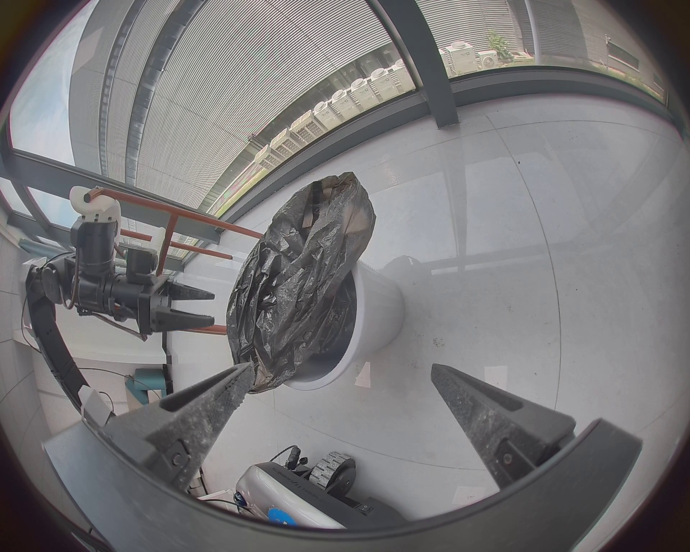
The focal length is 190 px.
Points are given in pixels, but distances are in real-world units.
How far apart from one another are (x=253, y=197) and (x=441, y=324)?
961mm

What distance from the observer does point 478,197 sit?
13.17 inches

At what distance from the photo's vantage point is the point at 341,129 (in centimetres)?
56.4

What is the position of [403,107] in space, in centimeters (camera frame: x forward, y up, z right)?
(42.7, 50.7, 17.9)

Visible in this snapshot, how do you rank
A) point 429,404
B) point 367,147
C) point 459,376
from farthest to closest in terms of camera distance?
point 367,147
point 429,404
point 459,376

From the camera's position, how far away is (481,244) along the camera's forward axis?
1.057 ft

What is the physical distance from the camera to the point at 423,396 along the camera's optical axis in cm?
33.5

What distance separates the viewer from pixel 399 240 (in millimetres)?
431

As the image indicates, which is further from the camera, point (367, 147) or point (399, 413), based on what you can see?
point (367, 147)

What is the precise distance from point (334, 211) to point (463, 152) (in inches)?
16.54

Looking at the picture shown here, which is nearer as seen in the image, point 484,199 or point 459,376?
point 459,376

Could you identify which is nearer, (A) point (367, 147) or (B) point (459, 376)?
(B) point (459, 376)

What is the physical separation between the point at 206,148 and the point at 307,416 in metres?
1.112

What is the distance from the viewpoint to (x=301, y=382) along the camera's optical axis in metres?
0.221

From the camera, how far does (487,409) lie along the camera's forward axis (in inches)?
1.85

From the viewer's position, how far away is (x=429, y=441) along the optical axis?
29.9 cm

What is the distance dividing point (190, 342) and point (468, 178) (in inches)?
84.83

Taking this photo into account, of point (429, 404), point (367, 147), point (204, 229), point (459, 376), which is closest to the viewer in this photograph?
point (459, 376)

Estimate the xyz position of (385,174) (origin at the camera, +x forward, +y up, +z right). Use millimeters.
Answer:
(486, 290, 116)

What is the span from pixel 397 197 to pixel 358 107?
383 mm

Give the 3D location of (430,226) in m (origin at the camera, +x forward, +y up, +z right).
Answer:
(0.392, 0.115, 0.194)

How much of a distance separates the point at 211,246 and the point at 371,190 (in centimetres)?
139.2

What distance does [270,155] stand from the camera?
27.30 inches
